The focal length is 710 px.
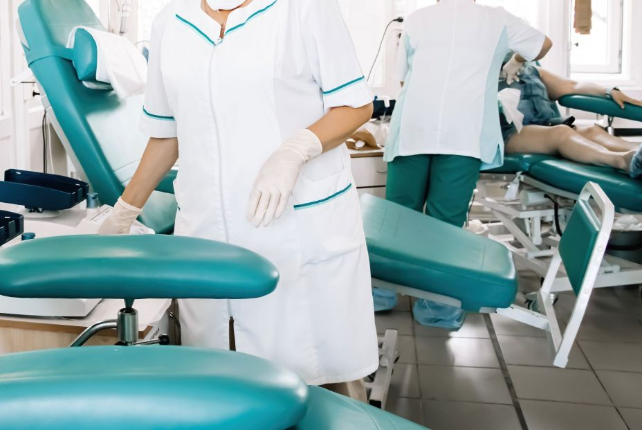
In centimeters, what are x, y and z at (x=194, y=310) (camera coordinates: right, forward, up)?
(-26, 147, -20)

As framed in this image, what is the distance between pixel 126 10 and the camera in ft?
10.1

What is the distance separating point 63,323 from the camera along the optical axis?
113 centimetres

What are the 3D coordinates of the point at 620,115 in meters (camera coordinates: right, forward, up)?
(1.55, 3.69, 0.52)

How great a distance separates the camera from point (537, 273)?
10.3 feet

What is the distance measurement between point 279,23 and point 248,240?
429 mm

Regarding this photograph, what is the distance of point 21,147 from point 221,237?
1188 millimetres

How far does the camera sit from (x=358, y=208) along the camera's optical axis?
1512 mm

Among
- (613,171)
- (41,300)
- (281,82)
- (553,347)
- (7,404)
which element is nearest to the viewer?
(7,404)

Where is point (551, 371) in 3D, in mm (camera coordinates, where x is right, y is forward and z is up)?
(816, 2521, -555)

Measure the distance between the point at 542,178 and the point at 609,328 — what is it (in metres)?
0.74

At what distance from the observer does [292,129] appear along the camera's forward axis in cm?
142

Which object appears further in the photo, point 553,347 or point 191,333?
point 553,347

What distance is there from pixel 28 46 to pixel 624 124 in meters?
3.82

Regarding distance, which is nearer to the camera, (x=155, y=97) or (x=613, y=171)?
(x=155, y=97)

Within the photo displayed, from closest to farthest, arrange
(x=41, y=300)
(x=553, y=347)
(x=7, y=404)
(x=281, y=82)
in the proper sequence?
(x=7, y=404), (x=41, y=300), (x=281, y=82), (x=553, y=347)

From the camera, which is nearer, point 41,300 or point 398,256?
point 41,300

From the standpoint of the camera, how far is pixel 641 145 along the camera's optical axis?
9.25 feet

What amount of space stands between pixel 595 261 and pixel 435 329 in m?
1.36

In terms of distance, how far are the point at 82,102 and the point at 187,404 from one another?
1488 mm

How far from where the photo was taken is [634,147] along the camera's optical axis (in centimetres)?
362

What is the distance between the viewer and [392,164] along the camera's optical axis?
304cm

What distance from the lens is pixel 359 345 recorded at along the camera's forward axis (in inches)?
59.8
